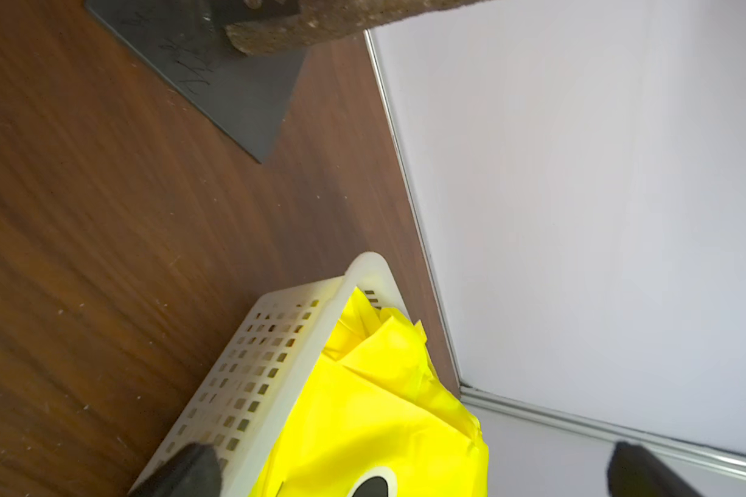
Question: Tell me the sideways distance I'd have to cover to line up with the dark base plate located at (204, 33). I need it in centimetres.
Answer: left by 14

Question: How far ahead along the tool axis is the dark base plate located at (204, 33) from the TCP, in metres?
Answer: 0.23

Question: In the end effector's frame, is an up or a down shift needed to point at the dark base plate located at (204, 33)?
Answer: up

